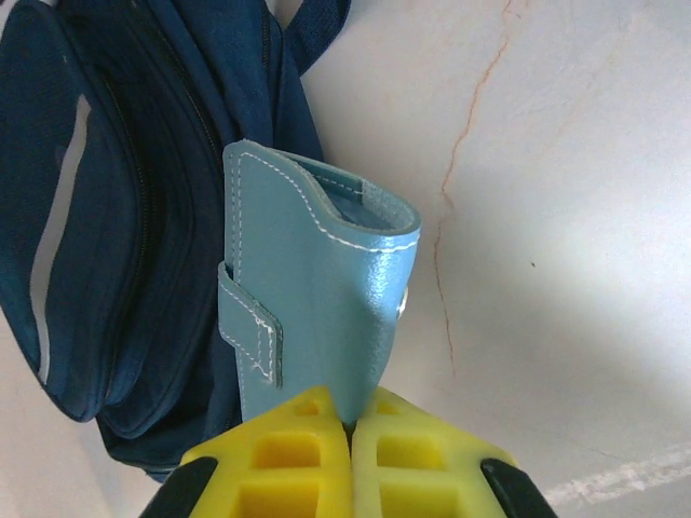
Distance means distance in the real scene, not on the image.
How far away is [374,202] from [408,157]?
0.108 m

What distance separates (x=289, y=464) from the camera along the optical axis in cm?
7.3

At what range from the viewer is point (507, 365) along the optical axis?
0.184 m

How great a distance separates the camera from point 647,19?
0.455ft

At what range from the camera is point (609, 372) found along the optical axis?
16.2 cm

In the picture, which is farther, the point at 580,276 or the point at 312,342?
the point at 580,276

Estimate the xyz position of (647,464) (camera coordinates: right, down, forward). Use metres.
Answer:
(0.116, 0.079, 0.161)

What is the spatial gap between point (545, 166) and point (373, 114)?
82mm

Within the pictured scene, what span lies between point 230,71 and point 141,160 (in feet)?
0.177

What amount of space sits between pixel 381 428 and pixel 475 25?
0.163 metres

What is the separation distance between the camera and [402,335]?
212 mm

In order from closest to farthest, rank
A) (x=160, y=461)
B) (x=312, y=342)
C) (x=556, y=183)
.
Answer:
(x=312, y=342) → (x=556, y=183) → (x=160, y=461)

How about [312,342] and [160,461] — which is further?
[160,461]

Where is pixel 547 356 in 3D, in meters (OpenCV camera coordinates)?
(0.084, 0.040, 0.174)

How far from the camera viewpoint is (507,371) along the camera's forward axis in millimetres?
185

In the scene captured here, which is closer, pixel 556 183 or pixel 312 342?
pixel 312 342

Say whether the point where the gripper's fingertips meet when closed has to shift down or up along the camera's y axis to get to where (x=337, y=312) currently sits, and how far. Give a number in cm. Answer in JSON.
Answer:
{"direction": "up", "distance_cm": 2.4}

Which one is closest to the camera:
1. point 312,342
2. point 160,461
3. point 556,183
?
point 312,342

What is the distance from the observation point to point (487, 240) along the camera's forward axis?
0.589ft

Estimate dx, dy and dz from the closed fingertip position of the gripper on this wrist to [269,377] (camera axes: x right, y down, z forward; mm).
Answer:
(-22, -1, 24)

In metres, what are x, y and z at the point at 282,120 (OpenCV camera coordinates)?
(-0.030, -0.068, 0.207)

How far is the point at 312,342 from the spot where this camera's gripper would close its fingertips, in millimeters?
17

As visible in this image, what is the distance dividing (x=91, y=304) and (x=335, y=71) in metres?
0.172

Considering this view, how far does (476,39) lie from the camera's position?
170mm

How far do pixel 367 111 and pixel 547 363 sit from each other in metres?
0.138

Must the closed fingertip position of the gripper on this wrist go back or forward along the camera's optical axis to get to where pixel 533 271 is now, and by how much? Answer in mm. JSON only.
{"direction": "forward", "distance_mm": 77}

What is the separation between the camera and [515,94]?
0.165 metres
